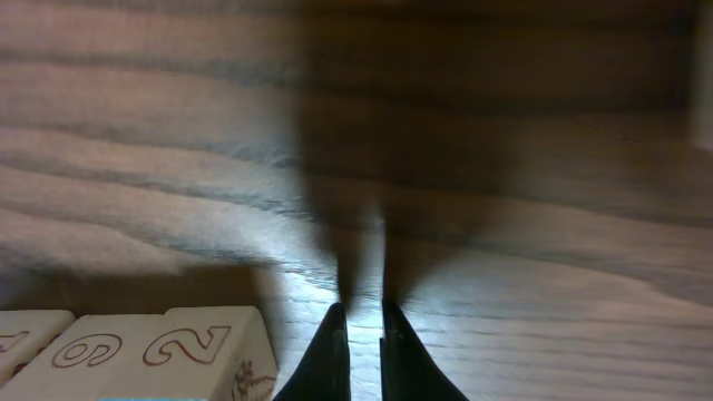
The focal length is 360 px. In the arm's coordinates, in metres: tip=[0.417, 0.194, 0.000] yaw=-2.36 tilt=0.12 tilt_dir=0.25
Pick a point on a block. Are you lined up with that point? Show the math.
Block: at (30, 328)
Spot straight below the gripper: (354, 317)
Gap right in the image ≈ -0.094 m
Gap up in the image ≈ -0.007 m
Image right, in the arm's axes = (cos(yaw), sin(yaw)) = (cos(-2.36), sin(-2.36)) = (-0.710, -0.704)
Image up, in the arm's axes = (-sin(yaw), cos(yaw)) = (0.704, -0.710)
Move = gap right × image right + gap up × image up = -0.094 × (-0.710, -0.704) + (-0.007) × (0.704, -0.710) = (0.062, 0.071) m
Target = tip + move = (0.417, 0.194) + (0.062, 0.071) = (0.479, 0.265) m
Distance to move = √(0.062² + 0.071²) = 0.094 m
Lined up (within 0.02 m)? 0.094 ≥ 0.02, so no
